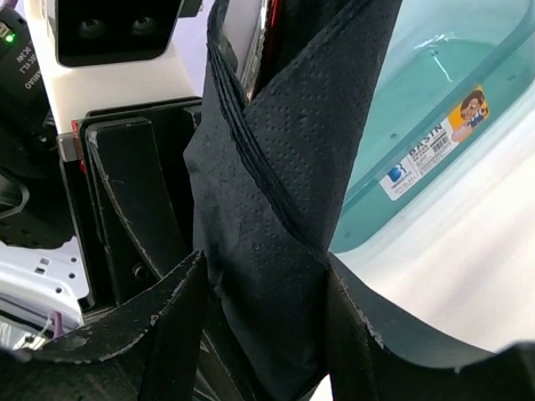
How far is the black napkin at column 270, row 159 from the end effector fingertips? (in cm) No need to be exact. 5 cm
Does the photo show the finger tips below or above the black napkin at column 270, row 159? below
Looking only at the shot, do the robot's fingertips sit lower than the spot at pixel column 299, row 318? no
